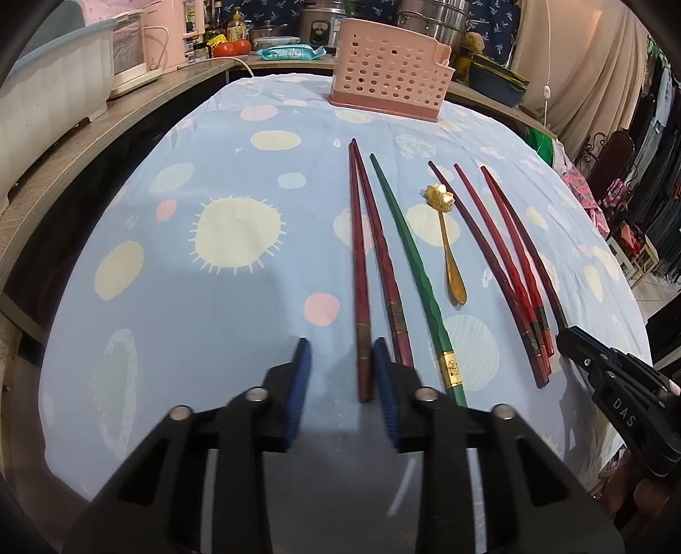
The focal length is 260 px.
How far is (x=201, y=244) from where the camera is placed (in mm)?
152

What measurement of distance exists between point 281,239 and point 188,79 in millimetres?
436

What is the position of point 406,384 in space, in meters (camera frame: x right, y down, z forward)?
(0.023, 0.039, 0.086)

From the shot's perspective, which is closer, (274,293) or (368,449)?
(368,449)

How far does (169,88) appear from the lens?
0.276m

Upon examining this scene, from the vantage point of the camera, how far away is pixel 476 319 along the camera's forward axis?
5.82 inches

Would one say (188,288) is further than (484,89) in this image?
No

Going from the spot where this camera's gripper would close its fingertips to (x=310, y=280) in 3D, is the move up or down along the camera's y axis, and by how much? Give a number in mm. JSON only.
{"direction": "up", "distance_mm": 33}

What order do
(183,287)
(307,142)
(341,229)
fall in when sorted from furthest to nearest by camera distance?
(307,142), (341,229), (183,287)

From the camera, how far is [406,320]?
0.466ft

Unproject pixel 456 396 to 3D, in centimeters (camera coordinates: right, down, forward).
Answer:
(5.9, 6.2, 11.5)

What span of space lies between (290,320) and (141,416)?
0.323 ft

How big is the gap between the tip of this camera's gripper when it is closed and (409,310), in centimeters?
4.5

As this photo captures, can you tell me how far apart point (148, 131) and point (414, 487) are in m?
0.475

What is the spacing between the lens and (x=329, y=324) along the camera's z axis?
0.443 feet

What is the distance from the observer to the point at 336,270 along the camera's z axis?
0.155 metres

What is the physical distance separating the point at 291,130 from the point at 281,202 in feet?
0.428

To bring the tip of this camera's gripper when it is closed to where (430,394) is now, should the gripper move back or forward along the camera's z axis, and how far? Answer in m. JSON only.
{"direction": "back", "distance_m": 0.054}

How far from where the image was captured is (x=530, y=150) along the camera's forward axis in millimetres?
421

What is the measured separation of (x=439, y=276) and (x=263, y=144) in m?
0.206

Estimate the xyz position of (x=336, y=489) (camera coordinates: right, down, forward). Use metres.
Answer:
(-0.002, 0.093, 0.087)

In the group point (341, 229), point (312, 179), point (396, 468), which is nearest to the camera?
point (396, 468)

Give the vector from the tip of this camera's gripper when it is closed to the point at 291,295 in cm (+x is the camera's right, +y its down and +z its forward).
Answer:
(-2.7, -2.4, 1.1)

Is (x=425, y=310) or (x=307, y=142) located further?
(x=307, y=142)

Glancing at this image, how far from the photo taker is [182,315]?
0.124 metres

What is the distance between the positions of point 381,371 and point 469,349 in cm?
7.0

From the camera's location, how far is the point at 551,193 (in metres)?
0.291
